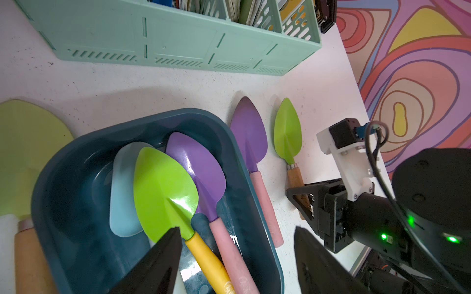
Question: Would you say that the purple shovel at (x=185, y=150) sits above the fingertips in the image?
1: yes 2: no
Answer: 1

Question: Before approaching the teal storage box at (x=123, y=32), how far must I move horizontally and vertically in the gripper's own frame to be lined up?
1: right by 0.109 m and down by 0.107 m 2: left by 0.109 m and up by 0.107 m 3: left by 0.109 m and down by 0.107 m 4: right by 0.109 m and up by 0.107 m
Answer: 2

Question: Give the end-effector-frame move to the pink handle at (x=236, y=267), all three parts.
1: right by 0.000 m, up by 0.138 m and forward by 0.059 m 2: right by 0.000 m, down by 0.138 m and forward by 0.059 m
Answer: 2

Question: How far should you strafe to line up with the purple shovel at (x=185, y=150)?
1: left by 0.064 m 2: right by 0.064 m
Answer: 1

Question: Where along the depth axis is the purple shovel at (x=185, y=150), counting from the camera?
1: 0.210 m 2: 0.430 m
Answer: 1

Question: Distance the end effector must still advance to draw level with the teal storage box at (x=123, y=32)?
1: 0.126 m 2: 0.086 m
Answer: 1

